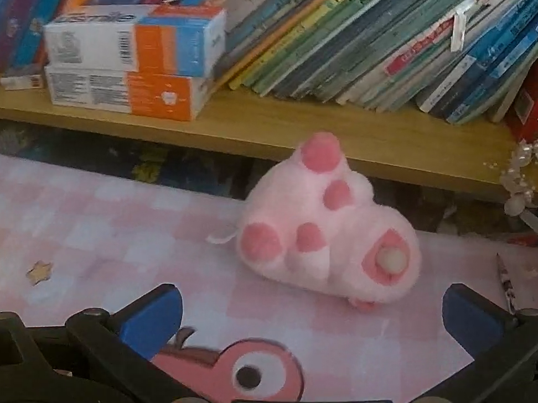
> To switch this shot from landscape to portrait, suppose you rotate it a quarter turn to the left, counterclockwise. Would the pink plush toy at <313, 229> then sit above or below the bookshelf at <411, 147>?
Below
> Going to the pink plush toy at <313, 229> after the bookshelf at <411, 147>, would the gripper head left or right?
Left
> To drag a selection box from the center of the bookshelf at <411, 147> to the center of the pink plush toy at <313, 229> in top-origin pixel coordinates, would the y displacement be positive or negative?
Positive
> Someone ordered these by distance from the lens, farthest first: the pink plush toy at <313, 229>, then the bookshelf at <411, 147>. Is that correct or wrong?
Wrong
